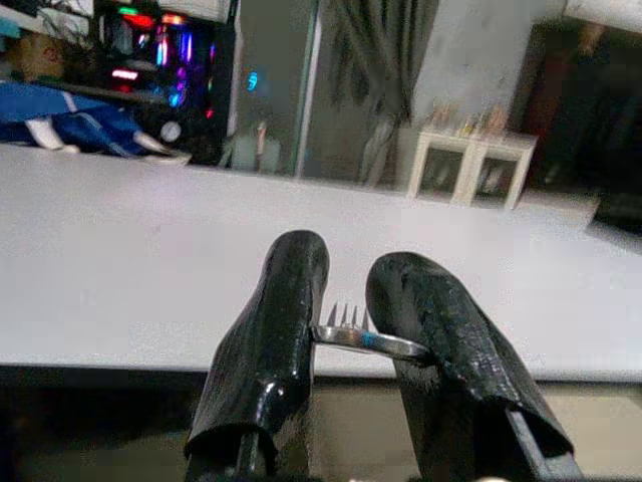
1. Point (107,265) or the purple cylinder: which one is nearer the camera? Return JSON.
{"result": null}
2. closer one? point (414,308) / point (74,325)
Return JSON.
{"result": "point (414,308)"}
